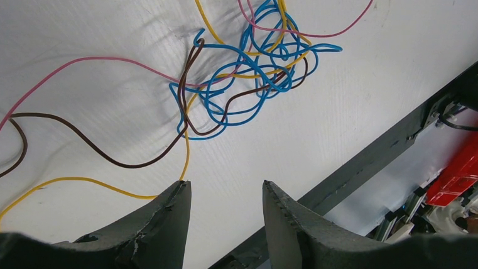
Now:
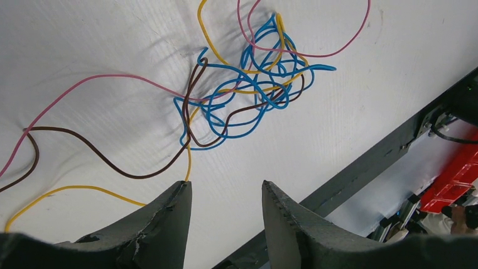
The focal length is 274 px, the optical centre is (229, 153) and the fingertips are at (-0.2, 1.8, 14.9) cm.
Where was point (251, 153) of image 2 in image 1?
[253, 143]
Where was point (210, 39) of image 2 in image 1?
[207, 18]
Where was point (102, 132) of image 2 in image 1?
[93, 121]
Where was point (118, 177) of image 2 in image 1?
[113, 168]
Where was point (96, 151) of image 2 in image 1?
[85, 140]
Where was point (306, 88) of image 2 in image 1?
[310, 73]
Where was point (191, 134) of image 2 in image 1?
[188, 122]
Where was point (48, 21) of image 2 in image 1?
out of view
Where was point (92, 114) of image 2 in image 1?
[81, 100]
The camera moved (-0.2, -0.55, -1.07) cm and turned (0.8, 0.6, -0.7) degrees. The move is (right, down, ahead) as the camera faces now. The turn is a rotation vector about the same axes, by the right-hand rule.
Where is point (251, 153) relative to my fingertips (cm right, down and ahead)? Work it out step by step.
Match in image 1: (253, 143)
Lens distortion: small
Without the rotation = (253, 143) rotated by (-0.8, -0.6, 0.7) degrees = (250, 147)
Shift in y = 147 - 153 = -6 px, too small to triangulate
Depth ≈ 27.9 cm
Right of the camera = (x - centre x) × depth / focal length = (251 - 229) × 27.9 / 274 = 2.2 cm
Down from the camera = (y - centre y) × depth / focal length = (153 - 153) × 27.9 / 274 = 0.0 cm
Offset = (right, down, depth) - fingertips = (2.2, 0.0, 27.9) - (-0.2, 1.8, 14.9) = (2.4, -1.8, 13.0) cm
Between the fingers? no
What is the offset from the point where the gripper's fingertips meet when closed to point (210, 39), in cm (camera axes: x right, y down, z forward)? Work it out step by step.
Match in image 1: (207, 18)
Lens distortion: small
Without the rotation = (207, 18) rotated by (-0.8, -0.6, 0.7) degrees = (206, 22)
Shift in y = 22 - 39 = -17 px
Pixels from centre = 22 - 153 = -131 px
Depth = (focal length × move down - pixels from centre × move ahead) / shift = (274 × (-0.55) - (-131) × (-1.07)) / (-17) = (-150.7 - 140.17) / (-17) = -290.87 / (-17) = 17.1 cm
Right of the camera = (x - centre x) × depth / focal length = (210 - 229) × 17.1 / 274 = -1.2 cm
Down from the camera = (y - centre y) × depth / focal length = (39 - 153) × 17.1 / 274 = -7.1 cm
Offset = (right, down, depth) - fingertips = (-1.2, -7.1, 17.1) - (-0.2, 1.8, 14.9) = (-1.0, -8.9, 2.2) cm
Between the fingers? no
